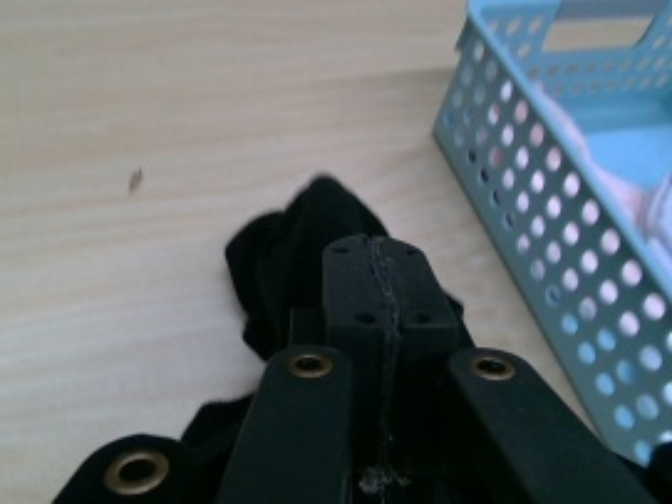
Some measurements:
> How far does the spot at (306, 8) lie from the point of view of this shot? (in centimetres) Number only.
38.9
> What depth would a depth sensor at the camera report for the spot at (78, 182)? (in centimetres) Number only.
26.9
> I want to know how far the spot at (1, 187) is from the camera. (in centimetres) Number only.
25.9
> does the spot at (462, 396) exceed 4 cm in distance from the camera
yes
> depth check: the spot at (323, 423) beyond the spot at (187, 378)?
no
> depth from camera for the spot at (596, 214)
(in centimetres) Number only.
22.7
